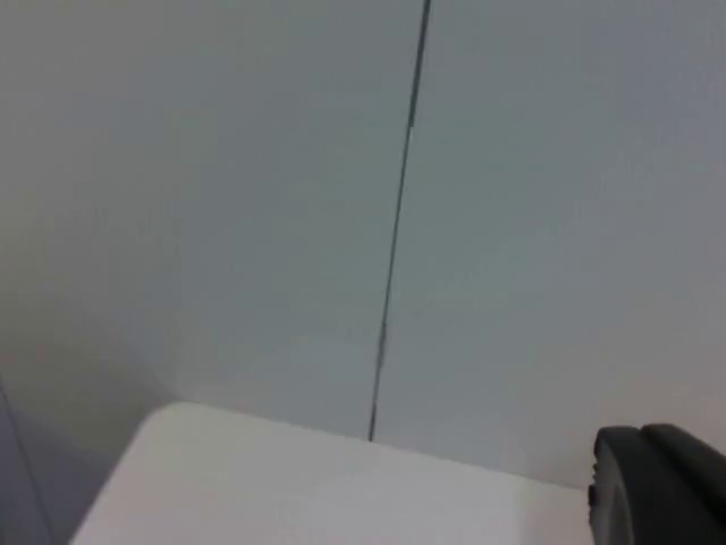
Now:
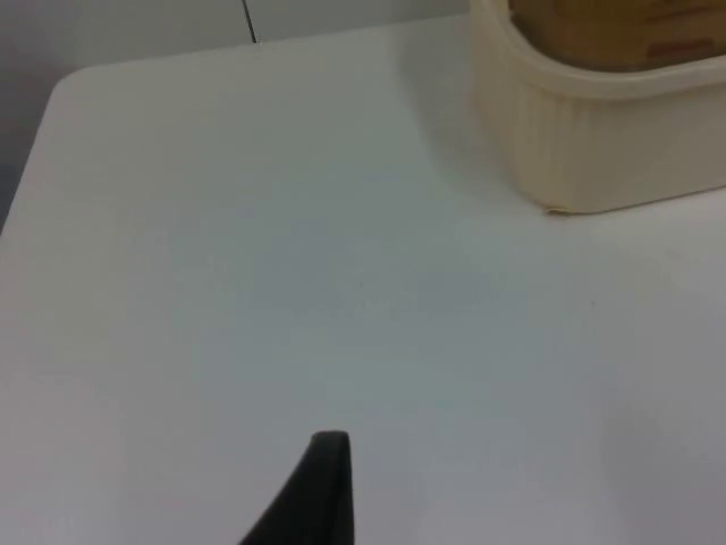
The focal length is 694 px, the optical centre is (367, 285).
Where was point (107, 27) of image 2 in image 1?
[219, 382]
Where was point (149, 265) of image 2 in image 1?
out of view
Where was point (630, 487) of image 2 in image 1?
out of view
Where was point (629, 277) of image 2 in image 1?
out of view
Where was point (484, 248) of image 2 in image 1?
out of view
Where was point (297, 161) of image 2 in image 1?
out of view
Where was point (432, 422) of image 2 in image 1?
out of view
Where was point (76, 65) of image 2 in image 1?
[173, 398]
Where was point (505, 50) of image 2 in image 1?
out of view
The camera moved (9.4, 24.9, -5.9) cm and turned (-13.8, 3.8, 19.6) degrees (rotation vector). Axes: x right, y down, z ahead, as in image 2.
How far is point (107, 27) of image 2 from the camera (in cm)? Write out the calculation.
Match in image 1: (219, 382)
Lens distortion: small
Without the rotation = (219, 382) rotated by (13.8, -3.8, -19.6) degrees = (186, 269)
Parallax in y = 269 - 27 = 242 px
Pixels from centre = 269 - 285 = -16 px
Depth = (focal length × move down - pixels from centre × move ahead) / parallax = (694 × 24.9 - (-16) × (-5.9)) / 242 = (17280.6 - 94.4) / 242 = 17186.2 / 242 = 71.0 cm
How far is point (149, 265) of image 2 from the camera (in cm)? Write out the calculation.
Match in image 1: out of view, so can't triangulate
Depth ≈ 53.6 cm
